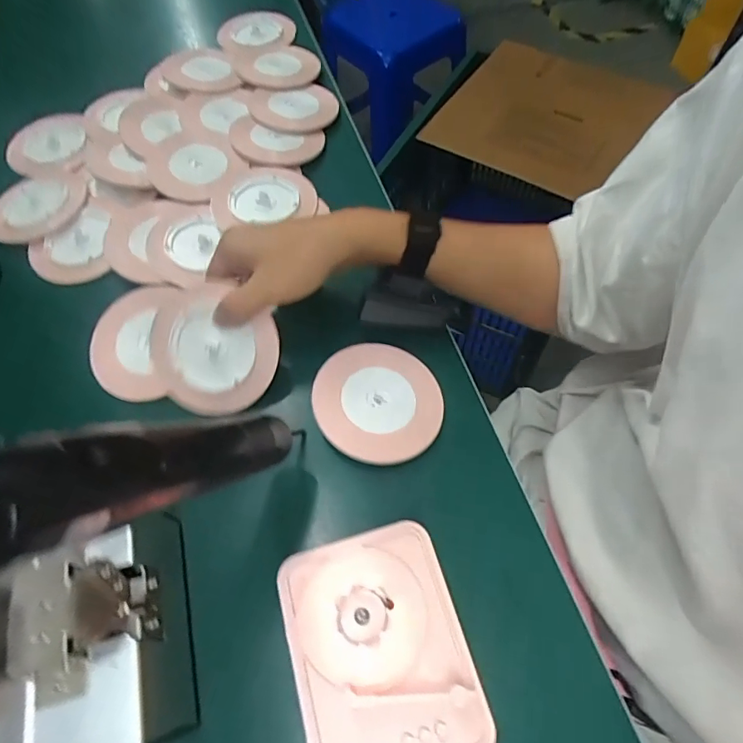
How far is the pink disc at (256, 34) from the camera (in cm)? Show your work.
Edge pixels: (216, 36), (295, 25)
True size ≈ 10.7 cm
Size in the image = √((295 − 216)² + (36 − 25)²) = 80 px
Focal length ≈ 490 px
Distance = focal length × true size / size in the image = 490 × 10.7 / 80 = 65.5 cm
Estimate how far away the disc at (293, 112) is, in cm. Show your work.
Edge pixels: (249, 112), (338, 104)
True size ≈ 10.4 cm
Size in the image = √((338 − 249)² + (112 − 104)²) = 89 px
Distance = focal length × true size / size in the image = 490 × 10.4 / 89 = 57.3 cm
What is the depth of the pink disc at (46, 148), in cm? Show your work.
Edge pixels: (7, 145), (85, 144)
True size ≈ 8.7 cm
Size in the image = √((85 − 7)² + (145 − 144)²) = 78 px
Distance = focal length × true size / size in the image = 490 × 8.7 / 78 = 54.7 cm
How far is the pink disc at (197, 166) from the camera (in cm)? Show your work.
Edge pixels: (159, 193), (224, 139)
True size ≈ 8.9 cm
Size in the image = √((224 − 159)² + (193 − 139)²) = 85 px
Distance = focal length × true size / size in the image = 490 × 8.9 / 85 = 51.3 cm
